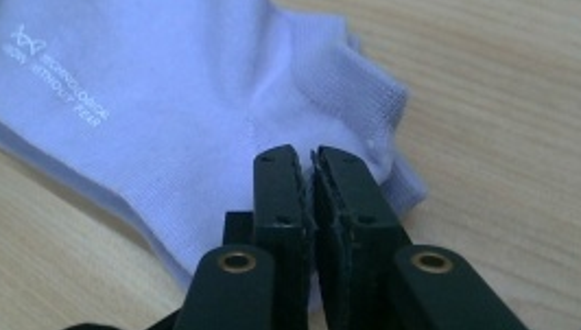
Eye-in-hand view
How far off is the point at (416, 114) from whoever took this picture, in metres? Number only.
0.147
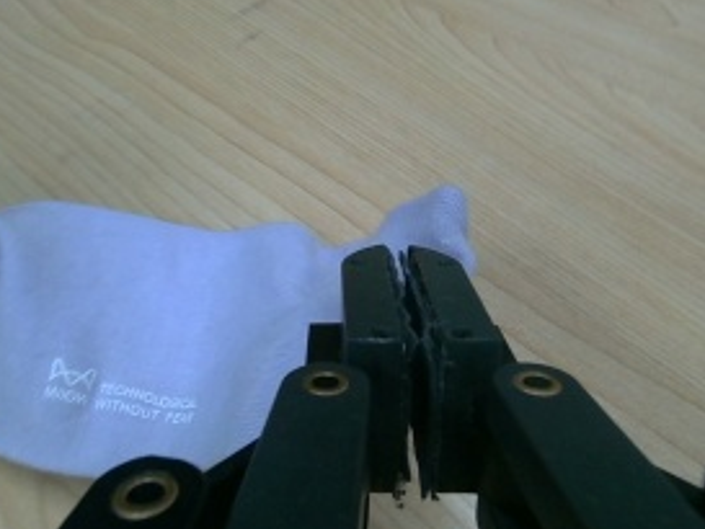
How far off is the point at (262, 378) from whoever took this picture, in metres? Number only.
0.144
